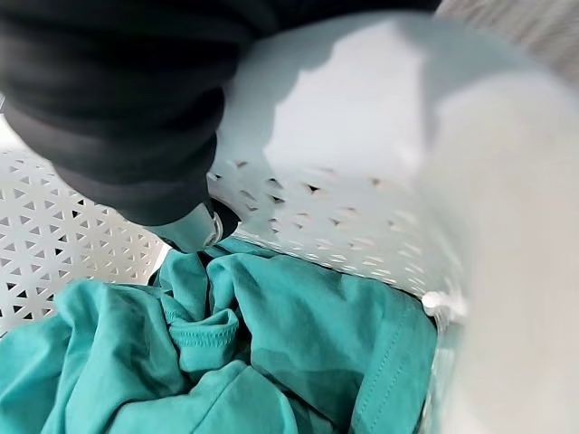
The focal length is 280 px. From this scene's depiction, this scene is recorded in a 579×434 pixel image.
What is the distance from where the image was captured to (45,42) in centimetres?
4.2

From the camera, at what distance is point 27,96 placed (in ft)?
0.16

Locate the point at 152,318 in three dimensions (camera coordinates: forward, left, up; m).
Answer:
(0.145, 0.062, -0.044)

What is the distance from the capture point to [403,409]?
4.65 inches

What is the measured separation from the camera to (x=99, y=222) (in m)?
0.21

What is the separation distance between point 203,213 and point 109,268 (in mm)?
183

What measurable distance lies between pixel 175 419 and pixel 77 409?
44 millimetres

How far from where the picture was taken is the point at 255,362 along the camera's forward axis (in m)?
0.12

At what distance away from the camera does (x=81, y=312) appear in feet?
0.48

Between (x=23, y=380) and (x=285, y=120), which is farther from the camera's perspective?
(x=23, y=380)

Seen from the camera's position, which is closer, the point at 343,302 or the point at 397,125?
the point at 397,125

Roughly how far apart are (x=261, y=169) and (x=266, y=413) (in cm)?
9.1

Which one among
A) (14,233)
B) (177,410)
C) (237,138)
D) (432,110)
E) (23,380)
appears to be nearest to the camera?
(432,110)

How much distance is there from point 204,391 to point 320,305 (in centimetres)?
6.1

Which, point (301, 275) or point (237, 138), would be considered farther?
point (301, 275)

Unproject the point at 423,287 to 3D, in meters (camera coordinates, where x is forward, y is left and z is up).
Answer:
(0.114, -0.059, -0.022)

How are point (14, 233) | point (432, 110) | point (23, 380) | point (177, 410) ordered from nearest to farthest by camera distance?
1. point (432, 110)
2. point (177, 410)
3. point (23, 380)
4. point (14, 233)

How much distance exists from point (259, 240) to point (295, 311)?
1.50 inches

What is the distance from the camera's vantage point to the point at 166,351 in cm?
13.6

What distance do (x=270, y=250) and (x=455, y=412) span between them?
0.324ft

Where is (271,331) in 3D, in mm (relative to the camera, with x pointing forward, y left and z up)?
(130, 2, -45)

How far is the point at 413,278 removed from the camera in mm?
112

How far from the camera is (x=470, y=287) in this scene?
2.73 inches
